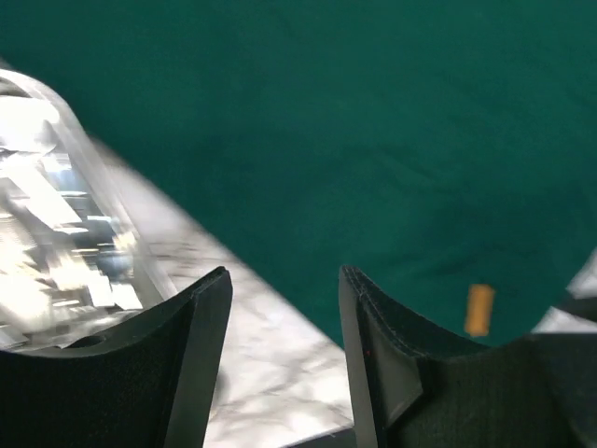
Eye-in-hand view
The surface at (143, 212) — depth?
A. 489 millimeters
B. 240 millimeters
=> B
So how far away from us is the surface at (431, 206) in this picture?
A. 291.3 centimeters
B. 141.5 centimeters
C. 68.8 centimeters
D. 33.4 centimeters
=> D
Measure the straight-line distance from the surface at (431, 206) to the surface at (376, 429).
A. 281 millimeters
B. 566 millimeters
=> A
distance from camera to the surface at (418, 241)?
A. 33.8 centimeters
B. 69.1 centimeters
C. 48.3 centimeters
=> A
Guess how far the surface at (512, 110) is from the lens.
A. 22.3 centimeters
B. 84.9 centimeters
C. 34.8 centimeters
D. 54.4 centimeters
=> C
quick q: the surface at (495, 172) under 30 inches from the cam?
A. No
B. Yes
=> B
